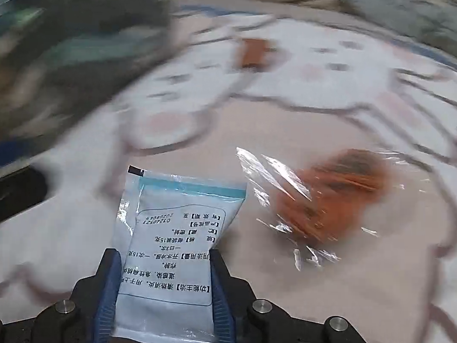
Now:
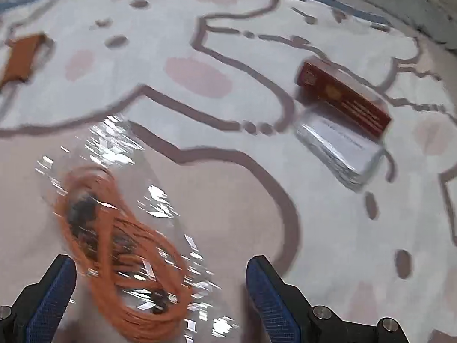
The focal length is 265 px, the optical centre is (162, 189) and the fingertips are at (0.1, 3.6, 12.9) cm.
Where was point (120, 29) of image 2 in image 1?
[339, 58]
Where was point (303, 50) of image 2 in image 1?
out of view
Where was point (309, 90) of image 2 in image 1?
out of view
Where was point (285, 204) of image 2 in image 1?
out of view
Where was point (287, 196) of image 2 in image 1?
out of view
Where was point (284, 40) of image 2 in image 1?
[452, 103]
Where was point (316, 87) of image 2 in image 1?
out of view
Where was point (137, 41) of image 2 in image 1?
[355, 71]
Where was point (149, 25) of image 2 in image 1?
[361, 62]
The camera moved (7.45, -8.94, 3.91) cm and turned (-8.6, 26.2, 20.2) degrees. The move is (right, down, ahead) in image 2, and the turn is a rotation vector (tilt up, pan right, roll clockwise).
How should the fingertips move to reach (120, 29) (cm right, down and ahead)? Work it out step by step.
In image 1: (339, 58)
Lens distortion: too large to triangulate
Depth ≈ 26.1 cm
Right of the camera ≈ -4.8 cm
Down from the camera ≈ -18.3 cm
From the fingertips = (right, down, depth) − fingertips = (-4.8, -18.3, 26.1) − (0.1, 3.6, 12.9) = (-4.9, -21.9, 13.2) cm
Between the fingers? no
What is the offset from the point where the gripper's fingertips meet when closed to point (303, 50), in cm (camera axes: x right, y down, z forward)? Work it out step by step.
In image 1: out of view, so can't triangulate
Depth ≈ 23.1 cm
Right of the camera ≈ 15.5 cm
Down from the camera ≈ -15.2 cm
From the fingertips = (right, down, depth) − fingertips = (15.5, -15.2, 23.1) − (0.1, 3.6, 12.9) = (15.4, -18.8, 10.2) cm
Between the fingers? no
